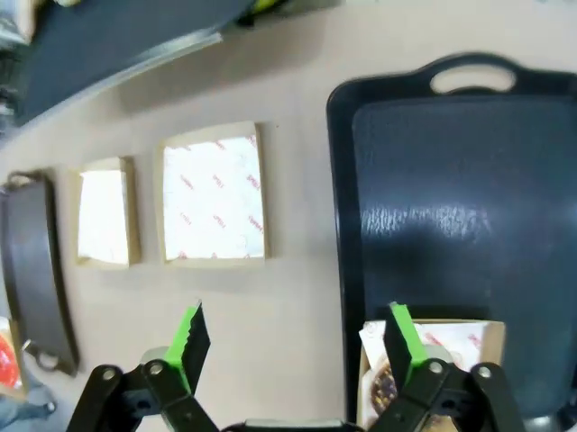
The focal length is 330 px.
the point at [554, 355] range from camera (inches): 10
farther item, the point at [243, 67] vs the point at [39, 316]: point at [39, 316]
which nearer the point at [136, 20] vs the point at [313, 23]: point at [136, 20]
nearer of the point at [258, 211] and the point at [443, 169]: point at [443, 169]
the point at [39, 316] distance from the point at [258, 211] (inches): 22
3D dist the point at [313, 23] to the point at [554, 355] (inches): 17
